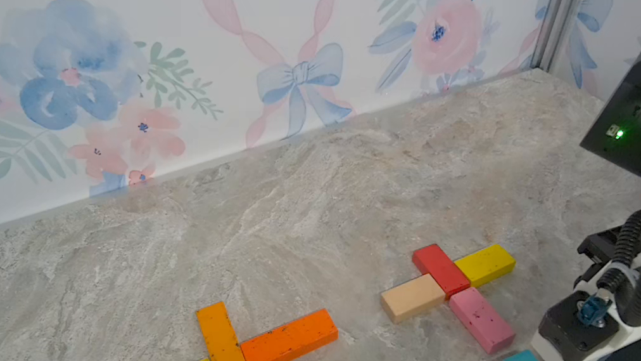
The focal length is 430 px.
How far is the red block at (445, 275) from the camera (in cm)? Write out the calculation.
Physical span ≈ 6.0 cm
Edges: (420, 249), (460, 290)
Span in pixels = √((460 - 420)² + (290 - 249)²) = 57 px
Distance = focal length · physical span / span in pixels = 430 · 6.0 / 57 = 45.3 cm
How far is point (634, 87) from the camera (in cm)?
25.7
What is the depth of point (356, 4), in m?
0.610
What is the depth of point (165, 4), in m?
0.506
